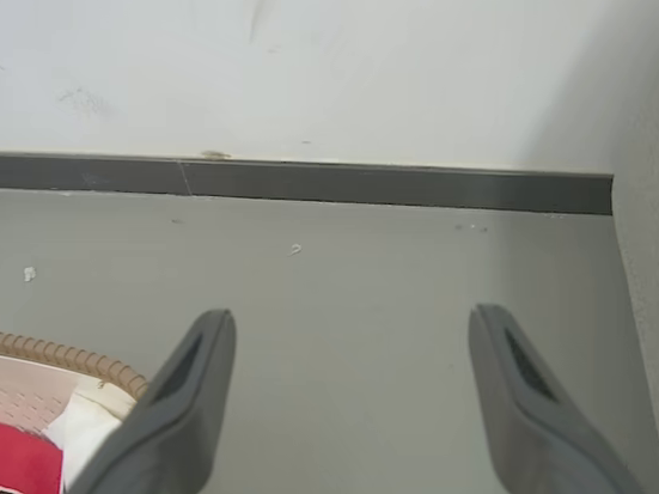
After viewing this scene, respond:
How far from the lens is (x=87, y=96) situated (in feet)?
1.695

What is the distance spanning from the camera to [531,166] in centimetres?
50.7

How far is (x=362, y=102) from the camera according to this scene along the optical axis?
0.480 metres

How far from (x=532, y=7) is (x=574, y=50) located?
0.148ft

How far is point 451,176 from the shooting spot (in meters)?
0.526

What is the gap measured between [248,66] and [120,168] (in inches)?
7.23

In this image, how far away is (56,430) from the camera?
1.023ft

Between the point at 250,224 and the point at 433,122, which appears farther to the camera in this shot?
the point at 250,224

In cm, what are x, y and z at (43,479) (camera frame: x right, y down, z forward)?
(-17.4, 14.1, 34.3)

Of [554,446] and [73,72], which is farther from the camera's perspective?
[73,72]

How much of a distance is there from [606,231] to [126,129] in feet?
1.429

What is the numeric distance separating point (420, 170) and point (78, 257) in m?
0.322

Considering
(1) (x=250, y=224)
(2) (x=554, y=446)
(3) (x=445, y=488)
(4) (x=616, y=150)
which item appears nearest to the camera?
(2) (x=554, y=446)

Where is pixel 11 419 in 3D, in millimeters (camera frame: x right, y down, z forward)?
(-204, 110, 365)

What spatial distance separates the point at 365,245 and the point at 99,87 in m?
0.263

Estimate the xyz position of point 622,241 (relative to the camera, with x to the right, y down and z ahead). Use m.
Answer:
(0.177, -0.003, 0.362)

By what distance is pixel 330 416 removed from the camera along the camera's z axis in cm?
42.9

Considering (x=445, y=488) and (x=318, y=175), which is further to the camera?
(x=318, y=175)

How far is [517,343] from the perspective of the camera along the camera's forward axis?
9.4 cm

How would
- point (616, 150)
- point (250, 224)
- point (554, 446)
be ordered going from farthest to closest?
1. point (250, 224)
2. point (616, 150)
3. point (554, 446)

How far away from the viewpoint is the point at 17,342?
11.53 inches

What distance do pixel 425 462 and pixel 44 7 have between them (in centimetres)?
43.7

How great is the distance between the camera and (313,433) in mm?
420
